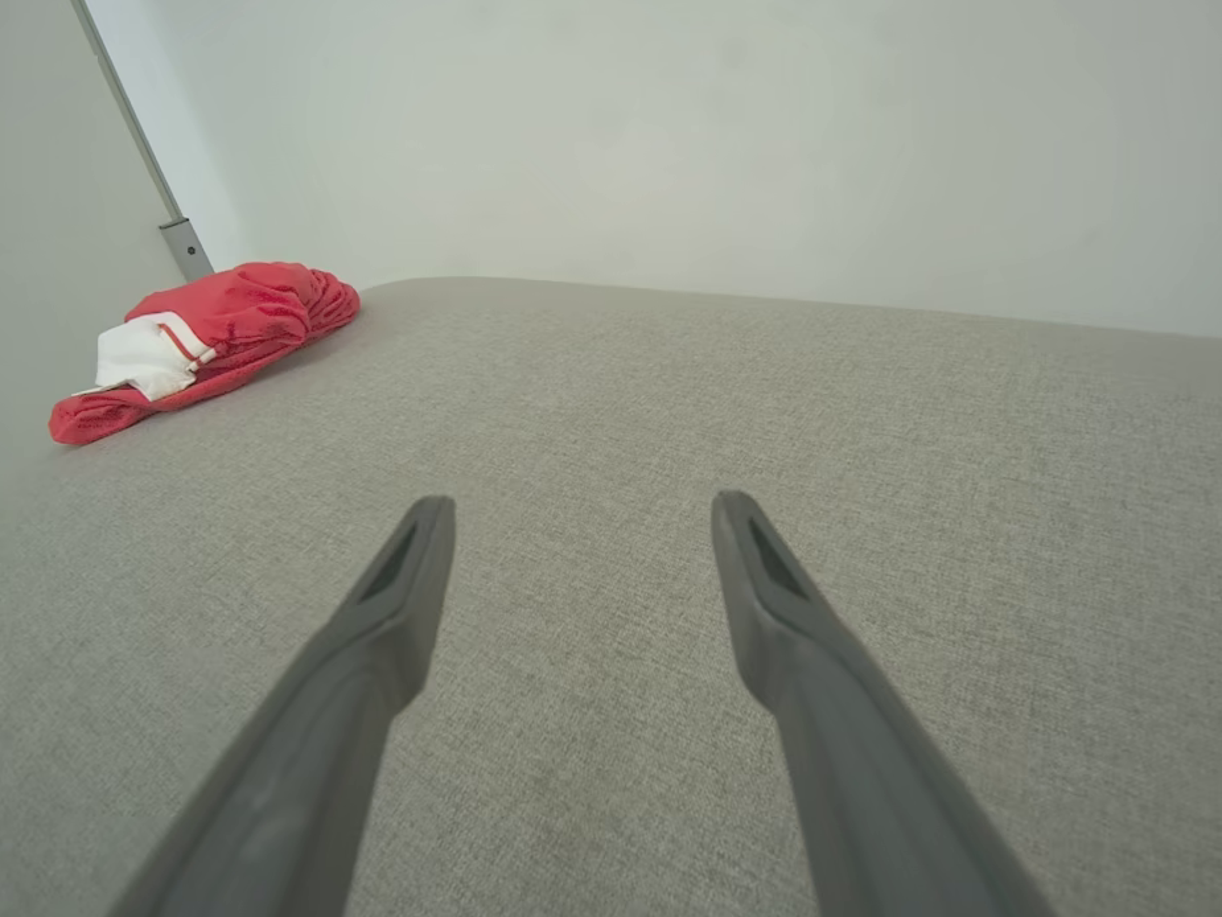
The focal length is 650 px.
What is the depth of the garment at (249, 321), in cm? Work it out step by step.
True size ≈ 18.5 cm
Endpoints: (95, 377), (351, 285)
Apparent size = √((351 − 95)² + (377 − 285)²) = 272 px
Distance = focal length × true size / apparent size = 650 × 18.5 / 272 = 44.2 cm
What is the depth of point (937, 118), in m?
0.46
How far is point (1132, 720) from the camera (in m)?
0.15
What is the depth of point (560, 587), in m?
0.22
